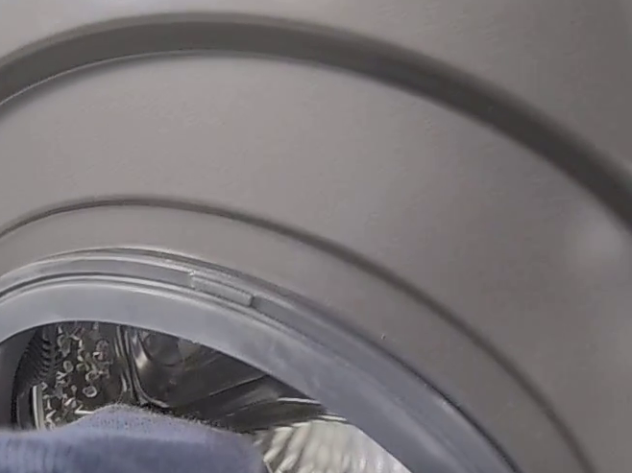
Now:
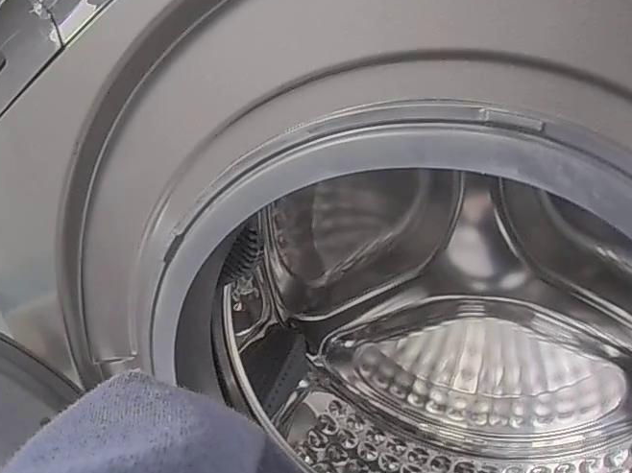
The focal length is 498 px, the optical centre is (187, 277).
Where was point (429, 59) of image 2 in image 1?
[149, 209]
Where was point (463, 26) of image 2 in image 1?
[180, 175]
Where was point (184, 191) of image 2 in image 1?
out of view
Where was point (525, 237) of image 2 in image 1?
hidden
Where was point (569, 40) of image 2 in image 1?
[295, 200]
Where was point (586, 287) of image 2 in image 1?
hidden
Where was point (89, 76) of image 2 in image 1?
out of view
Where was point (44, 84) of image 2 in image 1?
out of view
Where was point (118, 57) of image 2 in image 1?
out of view
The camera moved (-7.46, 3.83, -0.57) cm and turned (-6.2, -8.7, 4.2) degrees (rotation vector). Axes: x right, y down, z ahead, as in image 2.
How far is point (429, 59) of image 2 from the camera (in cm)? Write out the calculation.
Same point in image 1: (149, 209)
Lens distortion: too large to triangulate
Depth: about 15.4 cm
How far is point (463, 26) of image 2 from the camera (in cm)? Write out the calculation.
Same point in image 1: (180, 175)
Lens distortion: too large to triangulate
Depth: about 14.1 cm
